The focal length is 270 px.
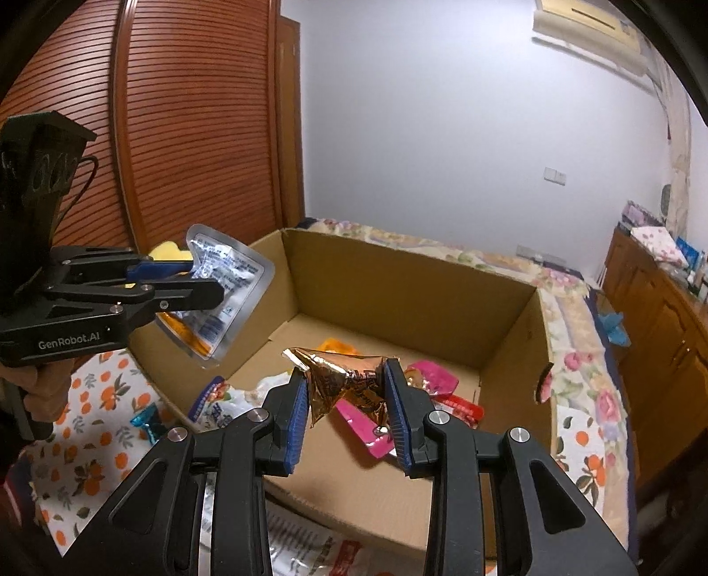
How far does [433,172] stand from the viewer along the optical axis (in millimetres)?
1709

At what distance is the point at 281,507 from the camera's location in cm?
16.7

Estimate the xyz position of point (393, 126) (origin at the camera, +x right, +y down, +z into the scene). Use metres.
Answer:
(0.330, -1.174, 1.647)

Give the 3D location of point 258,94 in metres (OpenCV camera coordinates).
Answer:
(-0.370, -0.834, 0.877)

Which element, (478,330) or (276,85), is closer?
(478,330)

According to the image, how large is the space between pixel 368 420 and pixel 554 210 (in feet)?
6.47

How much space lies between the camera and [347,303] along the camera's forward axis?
0.34 meters

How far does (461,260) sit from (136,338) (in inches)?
46.61

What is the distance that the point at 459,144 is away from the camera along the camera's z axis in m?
1.52

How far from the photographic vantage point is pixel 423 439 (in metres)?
0.07

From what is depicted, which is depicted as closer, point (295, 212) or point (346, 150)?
point (346, 150)

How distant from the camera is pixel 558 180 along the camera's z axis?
1300 mm

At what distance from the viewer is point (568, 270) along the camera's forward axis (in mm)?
1515

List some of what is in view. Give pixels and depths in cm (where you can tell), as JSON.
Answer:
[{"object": "crumpled copper-coloured wrapper", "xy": [350, 377], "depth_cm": 10.7}, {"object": "orange-print sheet", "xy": [89, 443]}]

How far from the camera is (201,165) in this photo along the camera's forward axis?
2.569ft

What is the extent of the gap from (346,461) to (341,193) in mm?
2134

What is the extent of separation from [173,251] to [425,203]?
5.616ft

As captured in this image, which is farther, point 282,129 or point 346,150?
point 346,150
